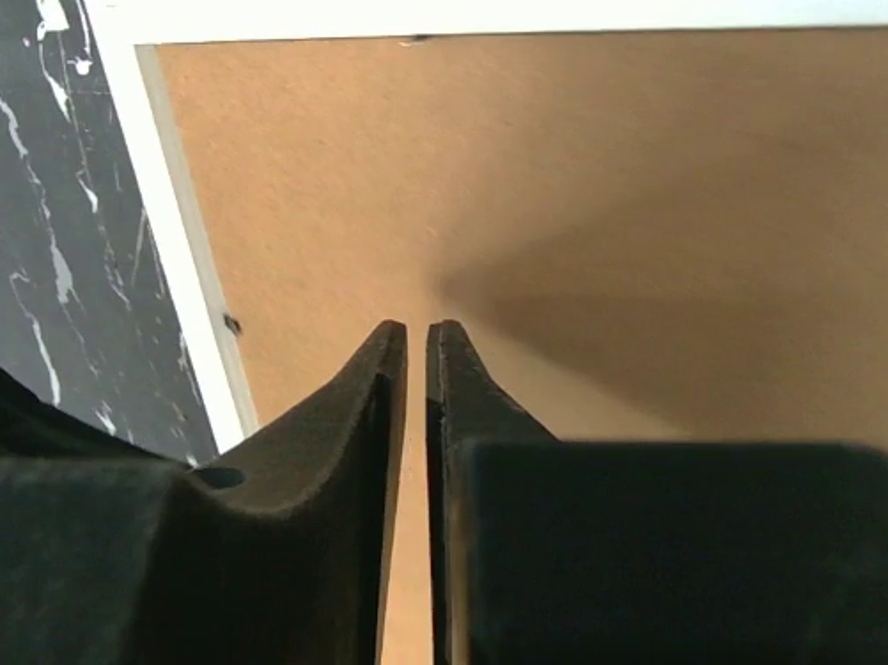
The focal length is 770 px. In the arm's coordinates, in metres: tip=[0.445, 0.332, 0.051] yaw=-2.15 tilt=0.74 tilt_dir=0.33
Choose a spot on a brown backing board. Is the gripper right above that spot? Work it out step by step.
Brown backing board: pixel (819, 231)
Going straight down, the gripper lands at: (462, 302)
Gap right in the image ≈ 0.064 m
Gap up in the image ≈ 0.032 m
Image right, in the arm's axes = (cos(yaw), sin(yaw)) = (cos(-2.15), sin(-2.15)) = (-0.547, -0.837)
Image up, in the arm's axes = (-sin(yaw), cos(yaw)) = (0.837, -0.547)
Move = gap right × image right + gap up × image up = 0.064 × (-0.547, -0.837) + 0.032 × (0.837, -0.547) = (-0.008, -0.071) m
Goal = tip + move = (0.445, 0.332) + (-0.008, -0.071) = (0.437, 0.261) m
Distance to move = √((-0.008)² + (-0.071)²) = 0.071 m
Lined up (within 0.02 m)? 0.071 ≥ 0.02, so no
